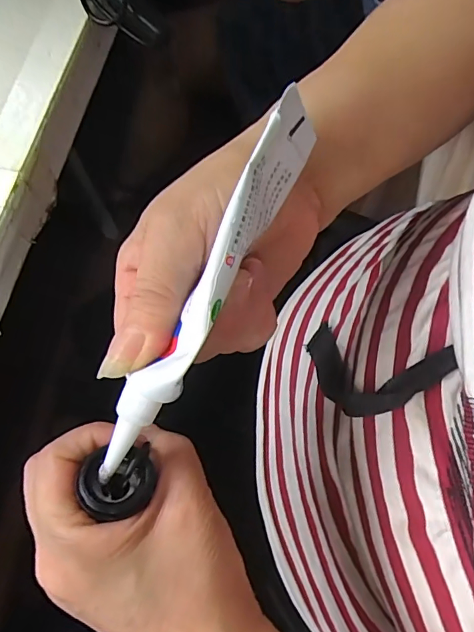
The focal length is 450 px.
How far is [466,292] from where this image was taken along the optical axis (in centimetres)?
19.0

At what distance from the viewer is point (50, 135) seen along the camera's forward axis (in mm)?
252

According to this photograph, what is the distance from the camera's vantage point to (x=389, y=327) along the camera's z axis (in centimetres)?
23.8

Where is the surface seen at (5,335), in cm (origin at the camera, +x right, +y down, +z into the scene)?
(-43.3, 3.6, 83.5)

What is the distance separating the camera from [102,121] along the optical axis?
0.673 metres

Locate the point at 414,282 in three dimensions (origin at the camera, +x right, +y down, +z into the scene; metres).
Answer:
(0.096, -0.018, 0.243)

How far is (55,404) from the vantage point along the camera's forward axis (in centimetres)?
86.0

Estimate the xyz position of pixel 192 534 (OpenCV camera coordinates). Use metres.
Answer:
(-0.016, 0.080, 0.163)

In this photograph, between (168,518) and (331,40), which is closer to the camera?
(168,518)

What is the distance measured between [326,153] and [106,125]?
0.582 metres

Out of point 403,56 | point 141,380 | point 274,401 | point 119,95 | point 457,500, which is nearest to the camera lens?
point 141,380

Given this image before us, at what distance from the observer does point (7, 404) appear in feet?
2.659

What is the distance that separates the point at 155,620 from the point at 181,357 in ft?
0.302

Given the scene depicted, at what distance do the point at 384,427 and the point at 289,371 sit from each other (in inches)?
4.25

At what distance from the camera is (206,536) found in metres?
0.165

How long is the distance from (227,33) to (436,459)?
518mm

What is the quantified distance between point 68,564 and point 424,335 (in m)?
0.182

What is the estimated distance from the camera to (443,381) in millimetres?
209

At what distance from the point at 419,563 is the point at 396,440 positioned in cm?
5.5

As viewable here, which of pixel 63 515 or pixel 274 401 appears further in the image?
pixel 274 401

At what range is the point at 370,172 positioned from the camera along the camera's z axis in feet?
0.711

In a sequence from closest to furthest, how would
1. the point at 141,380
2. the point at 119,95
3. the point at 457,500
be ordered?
1. the point at 141,380
2. the point at 457,500
3. the point at 119,95

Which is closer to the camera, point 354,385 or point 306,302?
point 354,385
